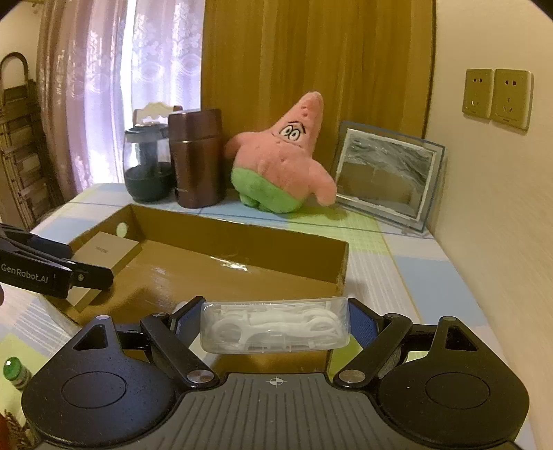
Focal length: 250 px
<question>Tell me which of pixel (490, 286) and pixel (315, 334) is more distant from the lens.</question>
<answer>pixel (490, 286)</answer>
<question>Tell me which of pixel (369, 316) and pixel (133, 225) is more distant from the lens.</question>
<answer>pixel (133, 225)</answer>
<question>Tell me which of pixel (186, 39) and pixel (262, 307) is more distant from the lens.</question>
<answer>pixel (186, 39)</answer>
